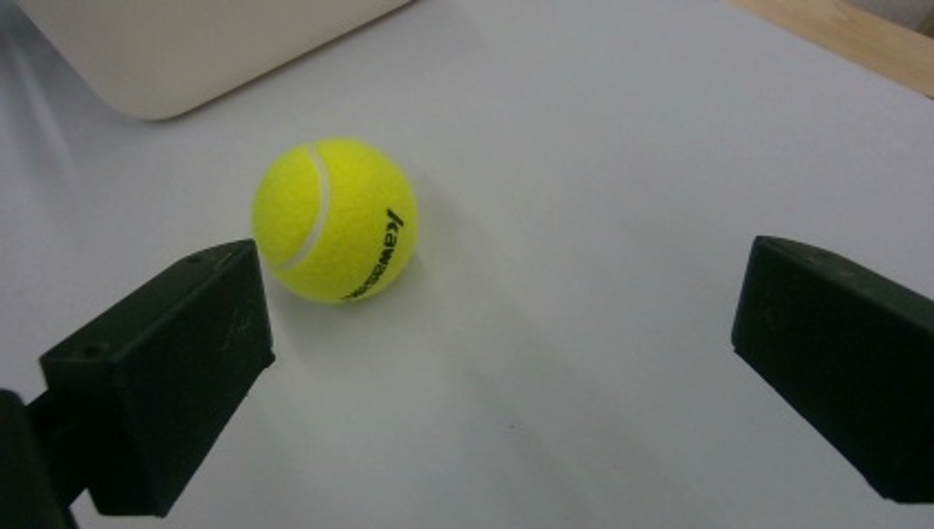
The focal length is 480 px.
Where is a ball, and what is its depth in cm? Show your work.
Position in the image: (335, 221)
Endpoints: (314, 144), (357, 301)
Size in pixels = sqrt((357 - 314)**2 + (301 - 144)**2) = 163 px
Actual size ~ 6.2 cm
Distance from the camera = focal length * actual size / size in pixels = 480 * 6.2 / 163 = 18.3 cm
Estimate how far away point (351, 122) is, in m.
0.28
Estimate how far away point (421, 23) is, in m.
0.33
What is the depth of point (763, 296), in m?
0.08
